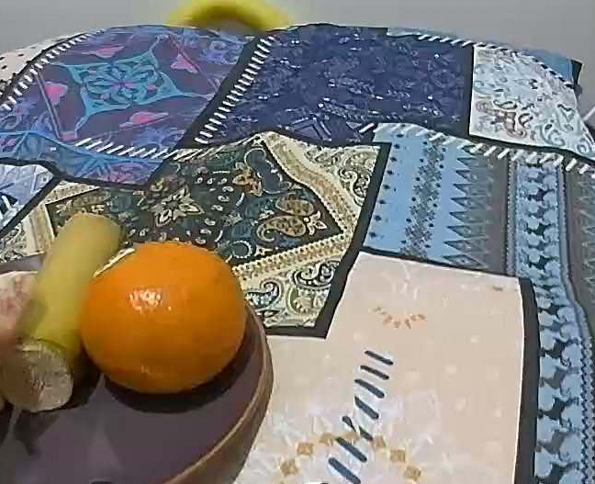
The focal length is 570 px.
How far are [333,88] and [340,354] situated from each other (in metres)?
0.263

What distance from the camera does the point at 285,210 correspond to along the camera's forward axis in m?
0.333

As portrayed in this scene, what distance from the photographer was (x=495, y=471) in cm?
18.7

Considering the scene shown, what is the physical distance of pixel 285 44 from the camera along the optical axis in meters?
0.545

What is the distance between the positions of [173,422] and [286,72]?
376mm

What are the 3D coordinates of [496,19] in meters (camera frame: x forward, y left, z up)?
(1.148, -0.449, 0.507)

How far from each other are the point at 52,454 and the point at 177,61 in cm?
42.6

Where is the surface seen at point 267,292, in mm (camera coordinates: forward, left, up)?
(281, 15, -25)

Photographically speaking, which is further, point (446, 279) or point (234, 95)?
point (234, 95)

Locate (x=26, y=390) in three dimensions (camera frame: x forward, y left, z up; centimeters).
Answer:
(20.3, 10.8, -5.7)

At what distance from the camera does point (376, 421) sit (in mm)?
207

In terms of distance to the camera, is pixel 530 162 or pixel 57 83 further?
pixel 57 83

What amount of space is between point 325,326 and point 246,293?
4.8 centimetres

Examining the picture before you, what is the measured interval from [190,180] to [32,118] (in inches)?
7.27

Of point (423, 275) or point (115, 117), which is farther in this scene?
point (115, 117)

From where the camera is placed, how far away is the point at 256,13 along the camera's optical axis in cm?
120.3

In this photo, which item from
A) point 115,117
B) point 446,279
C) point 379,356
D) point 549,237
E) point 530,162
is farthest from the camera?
point 115,117

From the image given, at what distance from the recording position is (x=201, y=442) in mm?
187

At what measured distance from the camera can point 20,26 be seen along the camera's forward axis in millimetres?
1263

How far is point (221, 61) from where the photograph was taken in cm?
53.0

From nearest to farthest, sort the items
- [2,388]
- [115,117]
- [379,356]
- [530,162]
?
[2,388] → [379,356] → [530,162] → [115,117]

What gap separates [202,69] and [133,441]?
402 mm

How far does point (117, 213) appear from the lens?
14.47 inches
